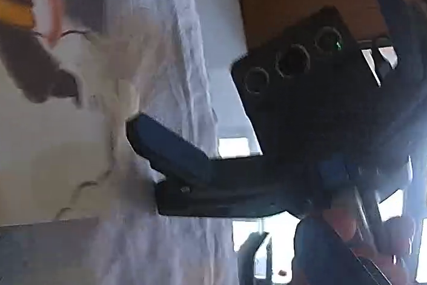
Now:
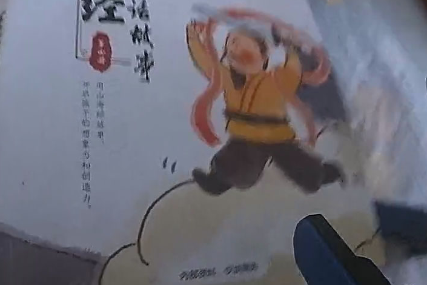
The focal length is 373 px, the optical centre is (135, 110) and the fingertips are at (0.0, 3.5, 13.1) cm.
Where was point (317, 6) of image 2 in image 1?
out of view
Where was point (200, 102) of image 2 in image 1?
out of view
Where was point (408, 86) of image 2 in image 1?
[190, 41]
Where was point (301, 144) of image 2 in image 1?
[38, 37]
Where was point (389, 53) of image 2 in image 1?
out of view
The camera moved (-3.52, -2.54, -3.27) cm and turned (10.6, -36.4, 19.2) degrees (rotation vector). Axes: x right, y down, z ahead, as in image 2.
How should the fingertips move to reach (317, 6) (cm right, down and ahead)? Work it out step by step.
Same point in image 1: out of view, so can't triangulate
Depth by eye: about 24.0 cm
Right of the camera: about 13.2 cm
Down from the camera: about -7.5 cm
Offset = (right, down, depth) - fingertips = (13.2, -7.5, 24.0) - (0.0, 3.5, 13.1) = (13.2, -11.0, 10.9) cm
Between the fingers? no
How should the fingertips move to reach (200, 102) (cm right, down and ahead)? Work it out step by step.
Same point in image 1: out of view, so can't triangulate
Depth by eye: about 16.4 cm
Right of the camera = (x - centre x) * depth / focal length = (200 - 135) * 16.4 / 373 = 2.9 cm
Down from the camera = (y - centre y) * depth / focal length = (102 - 110) * 16.4 / 373 = -0.4 cm
Offset = (right, down, depth) - fingertips = (2.9, -0.4, 16.4) - (0.0, 3.5, 13.1) = (2.9, -3.9, 3.3) cm
Between the fingers? no
